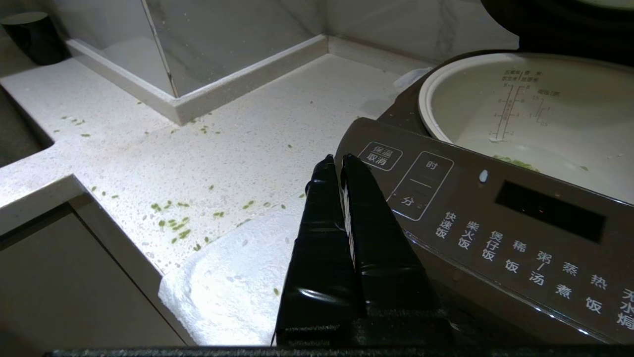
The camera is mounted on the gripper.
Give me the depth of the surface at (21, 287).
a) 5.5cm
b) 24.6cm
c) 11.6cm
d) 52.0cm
d
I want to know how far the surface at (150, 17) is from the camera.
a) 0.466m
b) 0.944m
a
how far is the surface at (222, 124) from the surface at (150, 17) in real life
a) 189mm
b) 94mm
a
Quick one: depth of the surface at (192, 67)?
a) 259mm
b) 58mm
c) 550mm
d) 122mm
c
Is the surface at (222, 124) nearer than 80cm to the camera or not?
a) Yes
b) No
a
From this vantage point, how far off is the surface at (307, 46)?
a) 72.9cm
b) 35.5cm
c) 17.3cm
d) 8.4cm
a
